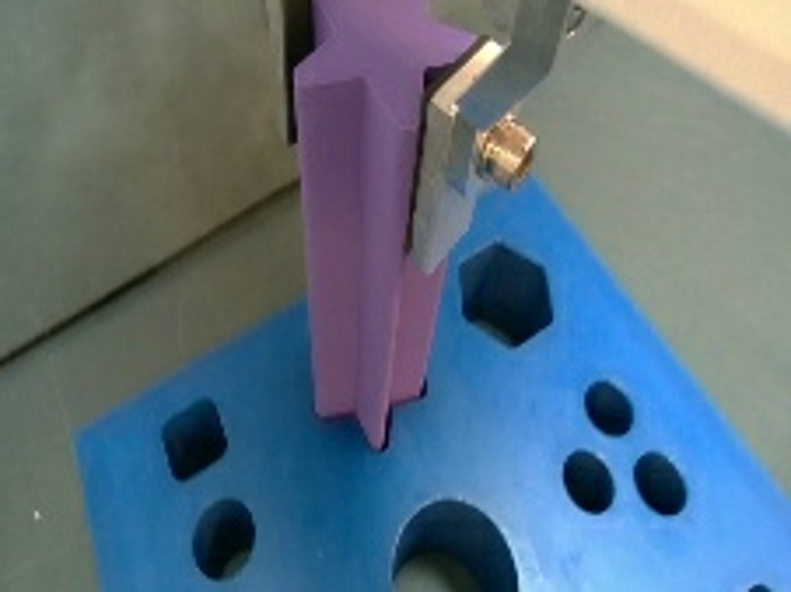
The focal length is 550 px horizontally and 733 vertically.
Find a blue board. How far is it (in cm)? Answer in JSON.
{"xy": [631, 562], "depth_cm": 19.1}
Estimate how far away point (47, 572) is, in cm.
24.6
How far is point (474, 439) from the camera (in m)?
0.214
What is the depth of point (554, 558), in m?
0.193
